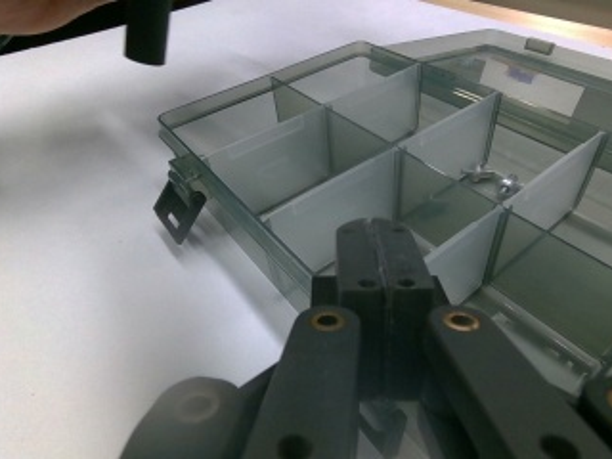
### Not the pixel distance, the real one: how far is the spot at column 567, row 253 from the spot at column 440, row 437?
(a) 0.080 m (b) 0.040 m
(a) 0.080 m

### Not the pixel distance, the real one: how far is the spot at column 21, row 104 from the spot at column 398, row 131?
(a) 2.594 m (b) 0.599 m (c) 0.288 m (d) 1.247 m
(c) 0.288 m

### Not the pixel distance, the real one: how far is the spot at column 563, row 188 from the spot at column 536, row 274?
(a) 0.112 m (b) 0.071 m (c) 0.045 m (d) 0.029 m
(c) 0.045 m

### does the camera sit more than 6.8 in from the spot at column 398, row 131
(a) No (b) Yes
(b) Yes

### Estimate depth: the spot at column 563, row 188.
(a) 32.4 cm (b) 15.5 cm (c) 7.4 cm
(b) 15.5 cm

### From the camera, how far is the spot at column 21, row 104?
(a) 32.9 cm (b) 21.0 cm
(a) 32.9 cm

